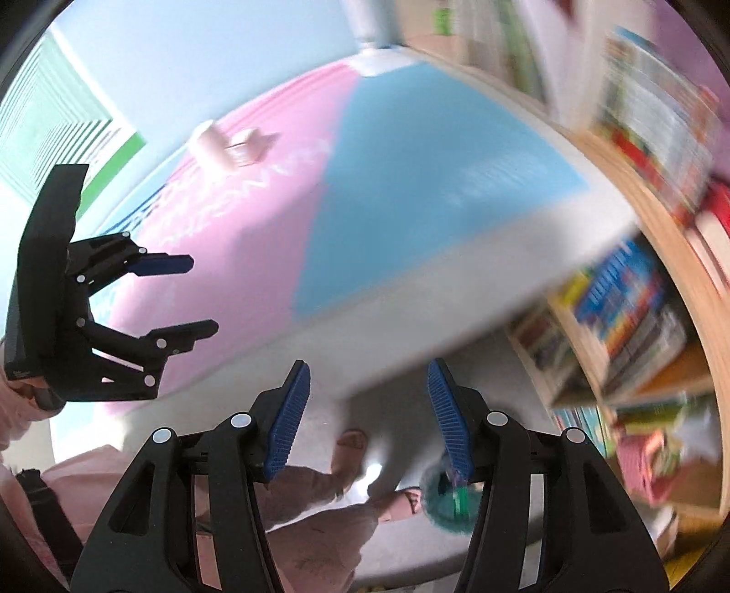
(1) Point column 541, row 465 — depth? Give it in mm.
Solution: 61mm
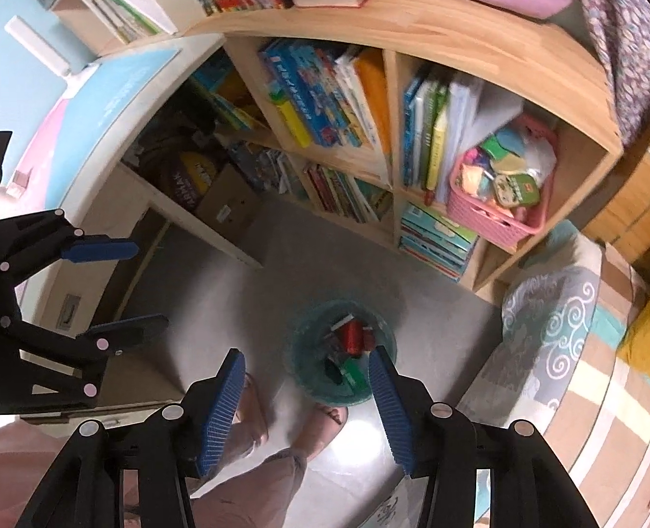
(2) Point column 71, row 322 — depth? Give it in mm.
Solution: 395mm
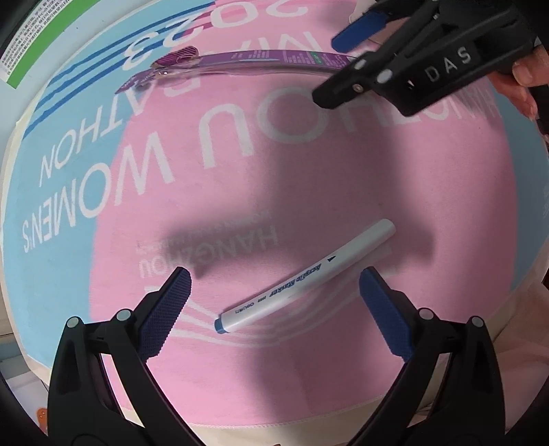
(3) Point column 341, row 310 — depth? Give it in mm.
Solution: 116mm
